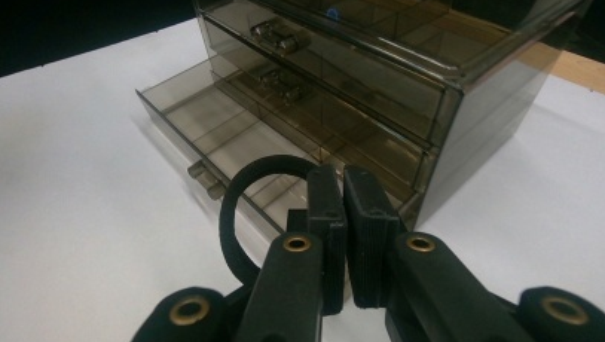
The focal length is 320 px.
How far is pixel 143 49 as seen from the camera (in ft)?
1.211

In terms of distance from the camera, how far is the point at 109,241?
0.202m

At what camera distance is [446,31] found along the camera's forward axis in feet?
0.760

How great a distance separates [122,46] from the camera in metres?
0.375

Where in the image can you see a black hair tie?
[241, 216]

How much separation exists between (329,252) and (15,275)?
216mm

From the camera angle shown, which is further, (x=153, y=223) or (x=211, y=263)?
(x=153, y=223)

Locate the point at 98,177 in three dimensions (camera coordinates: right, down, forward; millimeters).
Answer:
(-152, 5, 240)

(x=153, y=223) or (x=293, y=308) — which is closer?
(x=293, y=308)

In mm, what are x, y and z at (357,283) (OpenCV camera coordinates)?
(12, 25, 73)

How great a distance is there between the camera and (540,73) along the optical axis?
0.195 m

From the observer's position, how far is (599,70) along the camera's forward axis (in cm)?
33.5

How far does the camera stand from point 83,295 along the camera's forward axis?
0.590ft

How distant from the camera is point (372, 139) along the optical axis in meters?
0.179

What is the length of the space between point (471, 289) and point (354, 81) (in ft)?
0.436

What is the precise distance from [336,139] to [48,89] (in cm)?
30.5

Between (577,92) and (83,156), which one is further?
(577,92)

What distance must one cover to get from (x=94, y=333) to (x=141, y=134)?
16.0cm

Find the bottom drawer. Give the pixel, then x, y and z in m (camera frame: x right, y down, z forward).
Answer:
(211,144), at (-0.071, -0.020, 0.255)
